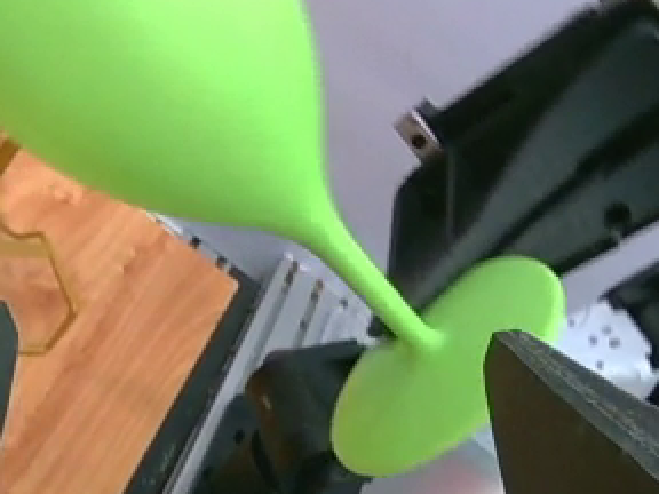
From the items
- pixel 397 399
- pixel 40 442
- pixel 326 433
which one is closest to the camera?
pixel 397 399

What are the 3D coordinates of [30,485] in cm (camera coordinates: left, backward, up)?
(17.5, -51.3, -14.0)

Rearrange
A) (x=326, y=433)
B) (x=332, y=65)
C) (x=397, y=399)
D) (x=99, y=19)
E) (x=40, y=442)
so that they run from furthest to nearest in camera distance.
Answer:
(x=332, y=65), (x=40, y=442), (x=326, y=433), (x=397, y=399), (x=99, y=19)

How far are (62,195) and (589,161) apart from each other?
527mm

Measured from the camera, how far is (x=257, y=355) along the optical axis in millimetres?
733

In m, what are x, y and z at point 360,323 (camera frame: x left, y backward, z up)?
(-0.028, -0.873, -0.074)

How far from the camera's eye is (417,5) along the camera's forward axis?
2.394 feet

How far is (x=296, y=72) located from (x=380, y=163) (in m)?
0.609

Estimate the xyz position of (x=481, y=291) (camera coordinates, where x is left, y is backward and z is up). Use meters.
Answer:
(-0.041, -0.248, -0.012)

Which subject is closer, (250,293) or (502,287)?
(502,287)

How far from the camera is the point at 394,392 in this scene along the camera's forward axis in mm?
239

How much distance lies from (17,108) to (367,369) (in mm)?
125

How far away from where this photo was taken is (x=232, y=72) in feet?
0.602

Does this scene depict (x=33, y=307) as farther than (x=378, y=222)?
No

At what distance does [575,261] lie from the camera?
295 mm

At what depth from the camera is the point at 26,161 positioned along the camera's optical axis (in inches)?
28.08

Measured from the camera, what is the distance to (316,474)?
50.0cm

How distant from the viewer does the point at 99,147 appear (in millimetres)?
187

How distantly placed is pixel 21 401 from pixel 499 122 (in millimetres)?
379

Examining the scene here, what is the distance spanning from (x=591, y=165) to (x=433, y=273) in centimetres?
6.0

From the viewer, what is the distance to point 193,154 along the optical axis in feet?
0.623

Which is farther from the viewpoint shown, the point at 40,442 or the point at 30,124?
the point at 40,442

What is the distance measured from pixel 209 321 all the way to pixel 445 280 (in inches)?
19.12
